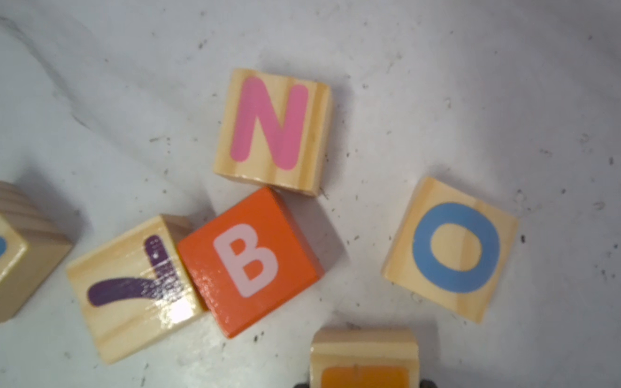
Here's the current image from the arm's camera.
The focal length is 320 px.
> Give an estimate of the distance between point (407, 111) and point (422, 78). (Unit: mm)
12 millimeters
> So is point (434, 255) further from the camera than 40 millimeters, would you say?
Yes
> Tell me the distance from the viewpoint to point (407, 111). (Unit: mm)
103 millimeters
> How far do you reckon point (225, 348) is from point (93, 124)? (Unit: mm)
81 millimeters
